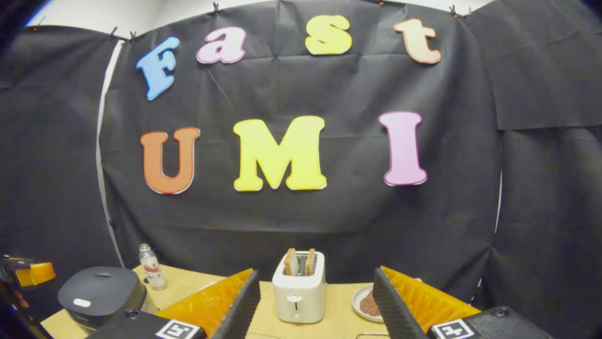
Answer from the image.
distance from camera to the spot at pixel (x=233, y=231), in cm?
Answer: ~88.2 centimetres
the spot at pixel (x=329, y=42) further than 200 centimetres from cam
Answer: No
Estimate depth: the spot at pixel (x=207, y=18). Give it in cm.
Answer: ~93.0 centimetres
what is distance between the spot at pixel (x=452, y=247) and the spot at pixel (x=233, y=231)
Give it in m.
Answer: ~0.915 metres
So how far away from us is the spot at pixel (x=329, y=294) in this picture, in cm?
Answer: ~65.7 centimetres
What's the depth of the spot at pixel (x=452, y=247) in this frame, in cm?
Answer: ~77.3 centimetres
